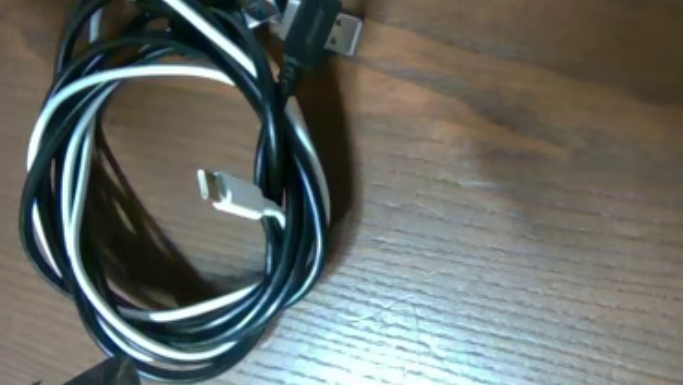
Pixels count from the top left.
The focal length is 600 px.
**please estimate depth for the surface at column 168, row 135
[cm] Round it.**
22

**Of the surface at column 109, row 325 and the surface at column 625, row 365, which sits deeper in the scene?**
surface at column 109, row 325

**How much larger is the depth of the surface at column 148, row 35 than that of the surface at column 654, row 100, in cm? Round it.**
4

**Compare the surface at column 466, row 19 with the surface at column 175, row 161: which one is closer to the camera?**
surface at column 466, row 19

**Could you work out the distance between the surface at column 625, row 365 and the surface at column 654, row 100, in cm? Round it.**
8

